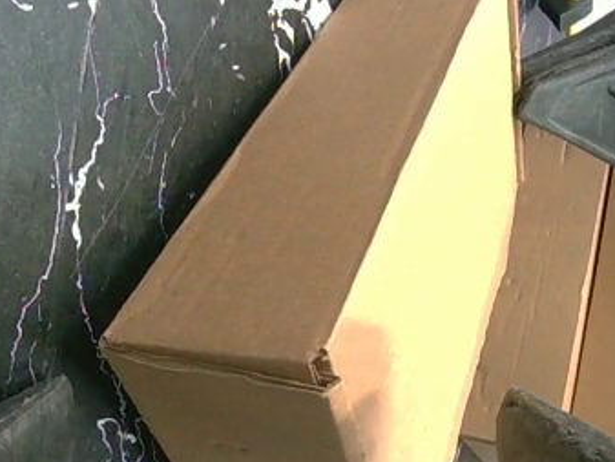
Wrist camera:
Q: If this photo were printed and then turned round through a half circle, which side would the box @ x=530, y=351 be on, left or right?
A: left
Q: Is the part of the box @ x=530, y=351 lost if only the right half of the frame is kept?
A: no
